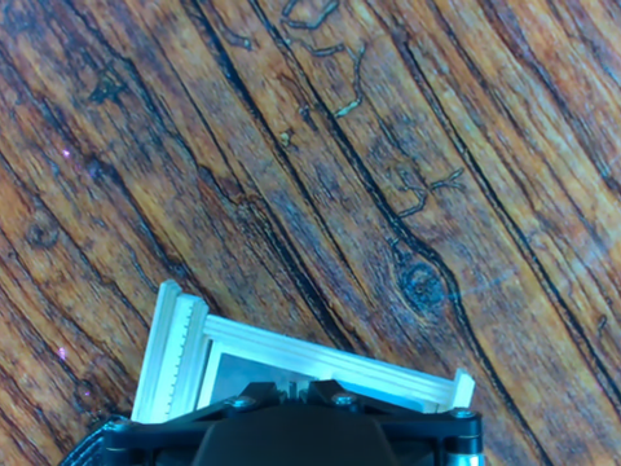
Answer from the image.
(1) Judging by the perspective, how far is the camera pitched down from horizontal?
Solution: 85 deg
